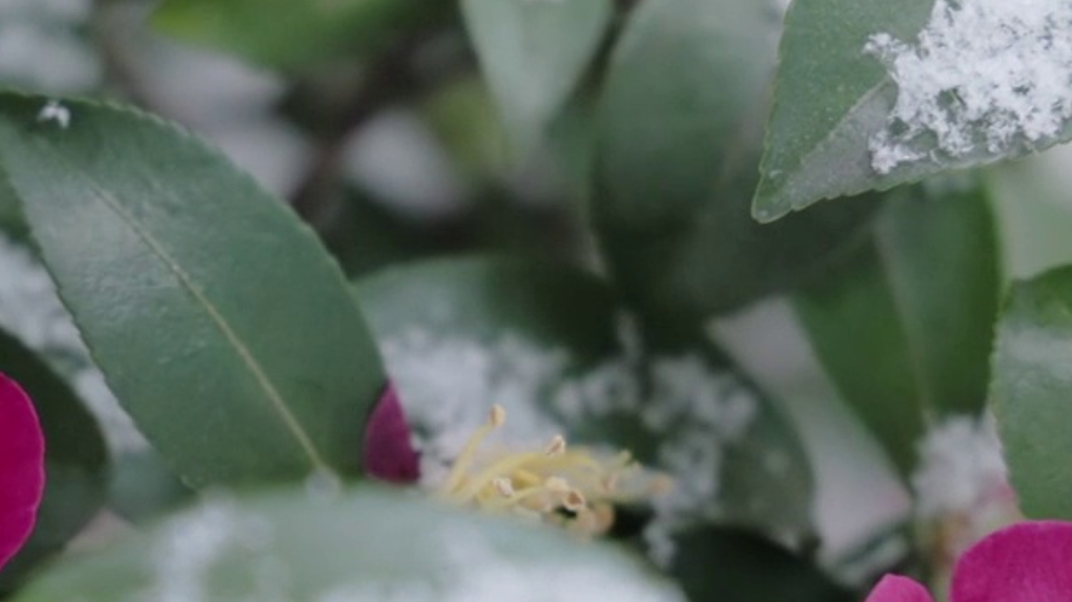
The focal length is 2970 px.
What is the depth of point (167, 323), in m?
0.246
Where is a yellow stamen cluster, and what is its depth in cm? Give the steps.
Pixel: (547, 481)
Opposite edges: (448, 471), (663, 493)
Apparent size = sqrt((663 - 448)^2 + (493 - 471)^2) = 216 px
Physical size ≈ 1.9 cm
Distance from the camera = focal length * physical size / apparent size = 2970 * 1.9 / 216 = 26.1 cm
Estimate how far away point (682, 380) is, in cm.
28.8
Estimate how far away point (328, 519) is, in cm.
19.6
